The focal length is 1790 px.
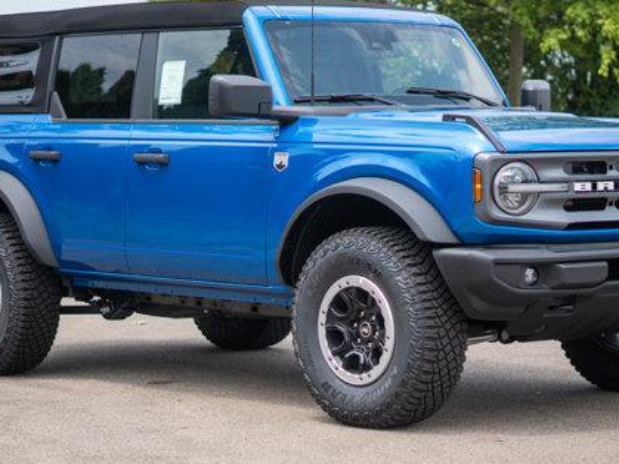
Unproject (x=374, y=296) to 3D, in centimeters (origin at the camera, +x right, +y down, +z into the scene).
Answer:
(29, 29, 799)

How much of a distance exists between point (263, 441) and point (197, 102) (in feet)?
7.12

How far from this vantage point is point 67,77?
1013 centimetres

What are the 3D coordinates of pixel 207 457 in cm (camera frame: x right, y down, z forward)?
(-42, 93, 738)

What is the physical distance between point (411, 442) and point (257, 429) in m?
0.78

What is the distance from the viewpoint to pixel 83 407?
29.2 feet

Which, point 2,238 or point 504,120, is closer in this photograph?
point 504,120

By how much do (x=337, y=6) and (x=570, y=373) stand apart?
97.3 inches

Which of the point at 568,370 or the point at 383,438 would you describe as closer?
the point at 383,438

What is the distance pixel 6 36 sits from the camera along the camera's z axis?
1059 centimetres

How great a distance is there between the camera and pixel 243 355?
11138 millimetres

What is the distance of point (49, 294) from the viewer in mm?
9986

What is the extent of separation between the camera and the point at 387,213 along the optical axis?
27.2ft

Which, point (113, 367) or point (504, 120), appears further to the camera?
point (113, 367)

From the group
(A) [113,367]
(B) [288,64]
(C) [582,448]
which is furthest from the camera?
(A) [113,367]

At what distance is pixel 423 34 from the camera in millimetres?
9578

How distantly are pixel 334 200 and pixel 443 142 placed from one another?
77cm

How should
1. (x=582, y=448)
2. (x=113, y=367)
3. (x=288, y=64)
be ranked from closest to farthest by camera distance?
(x=582, y=448) < (x=288, y=64) < (x=113, y=367)

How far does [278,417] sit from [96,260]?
5.60 ft

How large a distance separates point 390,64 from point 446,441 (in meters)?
2.32

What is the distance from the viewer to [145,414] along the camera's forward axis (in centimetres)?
861

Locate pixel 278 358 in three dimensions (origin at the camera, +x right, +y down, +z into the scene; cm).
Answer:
(-19, 77, 1097)

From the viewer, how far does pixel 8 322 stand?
9857mm
